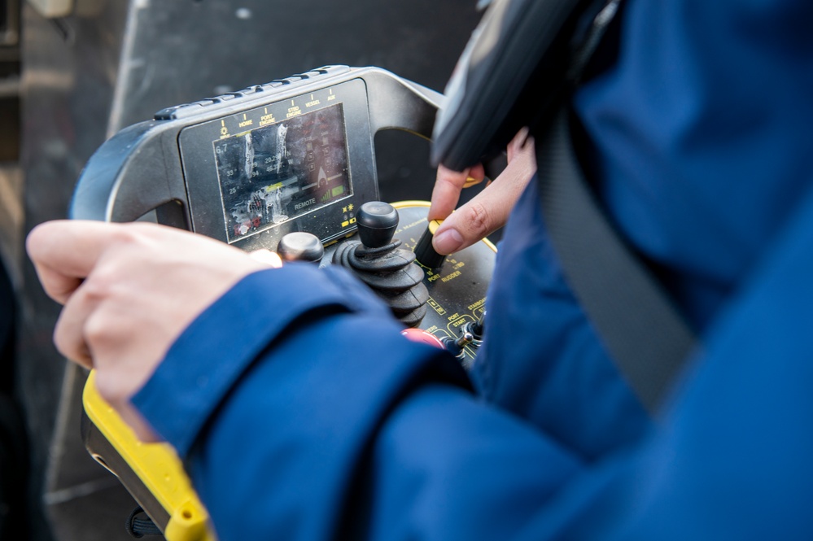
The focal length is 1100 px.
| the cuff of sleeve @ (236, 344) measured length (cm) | 11.4 |
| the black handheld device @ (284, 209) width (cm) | 36.8 |
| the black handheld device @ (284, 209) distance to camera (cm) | 86.1 |
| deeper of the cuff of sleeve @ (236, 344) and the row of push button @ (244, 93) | row of push button |
